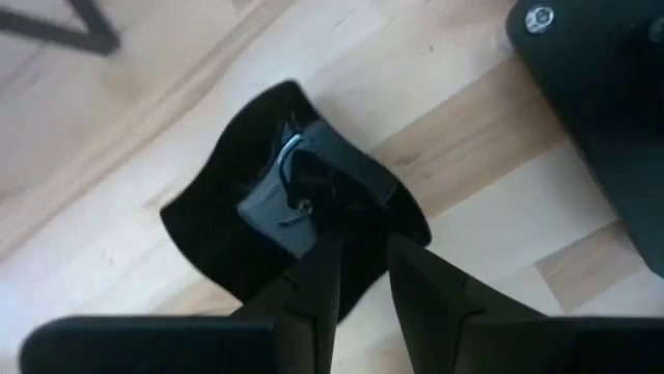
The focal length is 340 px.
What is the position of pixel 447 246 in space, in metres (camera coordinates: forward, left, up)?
(0.161, -0.055, -0.027)

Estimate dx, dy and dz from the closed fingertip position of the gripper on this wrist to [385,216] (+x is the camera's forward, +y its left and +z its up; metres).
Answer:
(0.022, -0.010, 0.008)

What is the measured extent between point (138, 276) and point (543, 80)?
0.723 feet

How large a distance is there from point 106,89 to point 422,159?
163 millimetres

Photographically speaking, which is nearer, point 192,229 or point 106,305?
point 192,229

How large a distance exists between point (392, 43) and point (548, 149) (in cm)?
8.1

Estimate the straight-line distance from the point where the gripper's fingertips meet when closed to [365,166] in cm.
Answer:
3.4

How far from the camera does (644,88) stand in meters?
0.12

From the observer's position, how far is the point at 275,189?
13.3 centimetres

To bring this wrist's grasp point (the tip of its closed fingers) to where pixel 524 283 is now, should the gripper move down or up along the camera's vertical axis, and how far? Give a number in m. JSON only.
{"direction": "down", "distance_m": 0.025}

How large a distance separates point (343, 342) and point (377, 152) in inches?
4.03

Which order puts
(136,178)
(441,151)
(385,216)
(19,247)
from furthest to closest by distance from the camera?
(19,247) → (136,178) → (441,151) → (385,216)

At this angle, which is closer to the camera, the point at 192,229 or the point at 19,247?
the point at 192,229

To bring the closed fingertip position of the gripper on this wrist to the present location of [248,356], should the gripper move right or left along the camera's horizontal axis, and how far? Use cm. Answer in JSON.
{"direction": "left", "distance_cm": 2.0}

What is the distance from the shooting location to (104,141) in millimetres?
180

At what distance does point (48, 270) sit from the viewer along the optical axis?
20.6 centimetres

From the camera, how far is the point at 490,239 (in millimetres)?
157

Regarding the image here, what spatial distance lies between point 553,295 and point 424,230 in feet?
0.24

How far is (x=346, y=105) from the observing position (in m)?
0.15

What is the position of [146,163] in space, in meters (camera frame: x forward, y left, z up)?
(0.179, 0.098, 0.014)

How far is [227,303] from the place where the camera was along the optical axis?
18.8 cm

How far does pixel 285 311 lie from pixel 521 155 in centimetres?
13.1

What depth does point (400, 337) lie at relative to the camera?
17.4 cm

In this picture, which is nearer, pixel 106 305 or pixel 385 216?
pixel 385 216

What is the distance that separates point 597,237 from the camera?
5.84 inches

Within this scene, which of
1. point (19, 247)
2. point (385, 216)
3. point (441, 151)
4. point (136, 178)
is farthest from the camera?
point (19, 247)

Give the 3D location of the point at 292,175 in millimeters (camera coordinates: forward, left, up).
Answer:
(130, 15, 6)
